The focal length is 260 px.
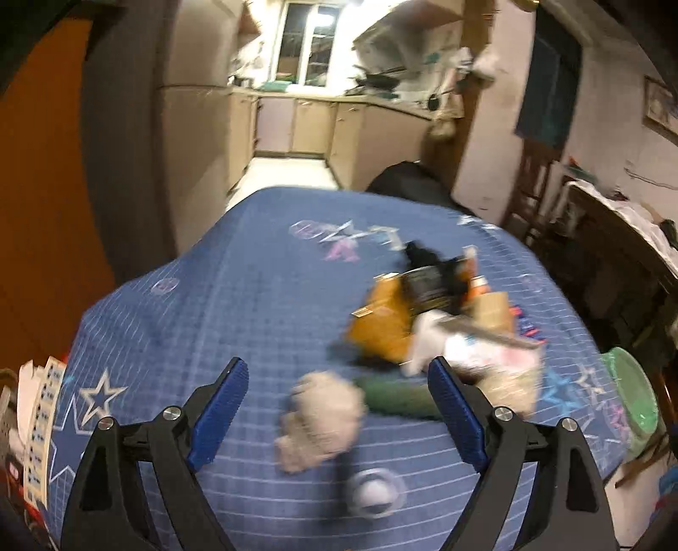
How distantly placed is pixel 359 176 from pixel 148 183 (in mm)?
1296

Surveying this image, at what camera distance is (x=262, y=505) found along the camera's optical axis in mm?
119

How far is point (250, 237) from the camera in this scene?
328mm

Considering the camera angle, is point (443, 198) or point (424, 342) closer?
point (424, 342)

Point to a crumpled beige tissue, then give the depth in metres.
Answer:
(322, 420), 0.138 metres

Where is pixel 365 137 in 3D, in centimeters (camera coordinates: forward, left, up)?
(139.6, -16.7, 93.8)

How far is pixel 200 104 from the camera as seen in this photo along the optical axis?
62.0 cm

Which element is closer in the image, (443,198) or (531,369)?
(531,369)

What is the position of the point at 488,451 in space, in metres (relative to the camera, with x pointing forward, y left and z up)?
(0.055, -0.044, -0.047)

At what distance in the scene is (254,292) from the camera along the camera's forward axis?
25.5 cm

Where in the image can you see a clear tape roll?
(375,494)

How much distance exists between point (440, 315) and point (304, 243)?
7.82 inches

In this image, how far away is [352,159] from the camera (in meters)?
1.552

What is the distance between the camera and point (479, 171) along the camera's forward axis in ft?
4.359

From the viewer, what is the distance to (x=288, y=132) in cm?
249.5

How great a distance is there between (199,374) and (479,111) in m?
1.664

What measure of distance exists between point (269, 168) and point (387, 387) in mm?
2594

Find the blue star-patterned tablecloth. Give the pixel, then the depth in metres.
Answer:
(237, 305), 0.238 metres

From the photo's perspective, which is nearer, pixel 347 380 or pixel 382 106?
pixel 347 380

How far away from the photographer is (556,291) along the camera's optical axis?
1.204 ft

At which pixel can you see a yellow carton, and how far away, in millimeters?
(382, 322), 201 millimeters
